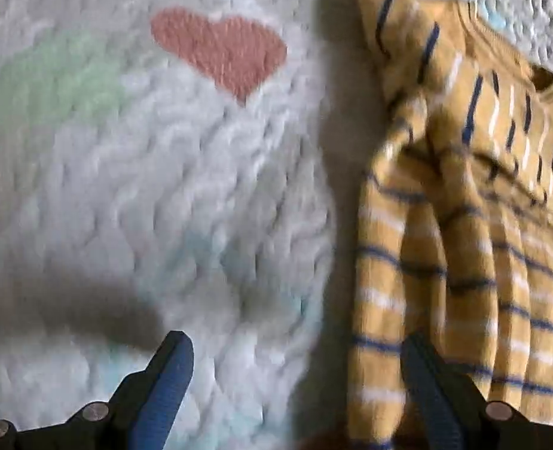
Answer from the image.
Checking point (36,106) against point (367,57), the one with less depth is point (36,106).
Checking point (195,38) against point (156,393), the one with less depth is point (156,393).
Checking point (408,56) against point (26,282), the one with less depth is point (26,282).
In this image, the depth of point (42,155) is roughly 153 millimeters.
Between point (156,393) and point (195,38), the distance is 221 millimeters.
Point (367,57) and point (42,155) are 236 millimeters apart.
